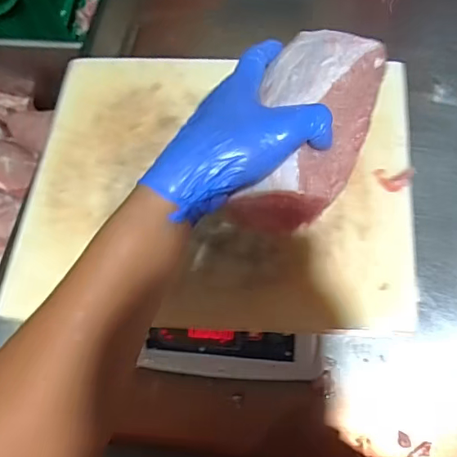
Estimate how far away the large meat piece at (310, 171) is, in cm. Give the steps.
Opposite edges: (334, 30), (275, 232)
Physical span: about 15.6 cm
Span in the image = sqrt((334 - 275)^2 + (232 - 30)^2) = 210 px
Focal length: about 480 px
Distance from the camera = focal length * physical span / span in the image = 480 * 15.6 / 210 = 35.7 cm
